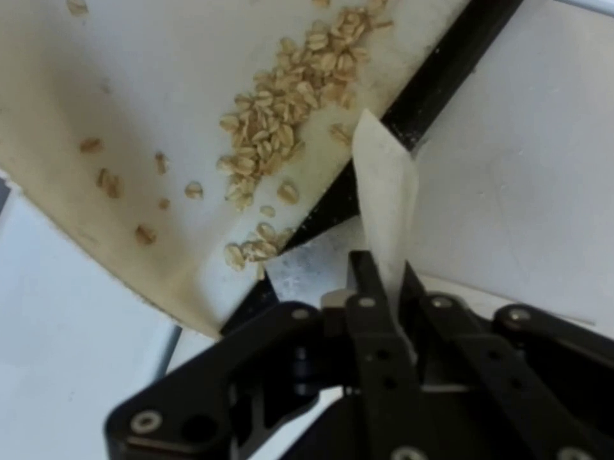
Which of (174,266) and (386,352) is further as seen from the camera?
(174,266)

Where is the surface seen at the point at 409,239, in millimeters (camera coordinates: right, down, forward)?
(40, 4, 184)

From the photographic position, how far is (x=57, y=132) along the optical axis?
0.606ft

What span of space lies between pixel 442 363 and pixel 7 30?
198 mm

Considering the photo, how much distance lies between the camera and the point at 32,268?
0.183m

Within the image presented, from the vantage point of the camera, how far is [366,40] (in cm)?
18.9

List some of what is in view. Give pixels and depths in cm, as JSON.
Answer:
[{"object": "thin white sheet", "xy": [385, 183], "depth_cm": 16.1}, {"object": "white dustpan", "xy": [133, 70], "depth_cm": 19.3}]

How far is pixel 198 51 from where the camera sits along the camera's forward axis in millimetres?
194

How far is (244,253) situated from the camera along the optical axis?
183 millimetres

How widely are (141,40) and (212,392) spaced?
0.161m

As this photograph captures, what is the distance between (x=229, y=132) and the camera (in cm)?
18.9

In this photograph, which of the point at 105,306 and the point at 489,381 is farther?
the point at 105,306

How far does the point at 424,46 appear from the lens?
0.188 meters

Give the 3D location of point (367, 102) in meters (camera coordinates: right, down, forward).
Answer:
(0.023, -0.050, 0.184)

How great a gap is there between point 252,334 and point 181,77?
0.127 m

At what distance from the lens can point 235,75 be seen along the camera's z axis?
0.193 m

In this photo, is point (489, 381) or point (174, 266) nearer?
point (489, 381)

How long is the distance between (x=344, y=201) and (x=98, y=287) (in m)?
0.103
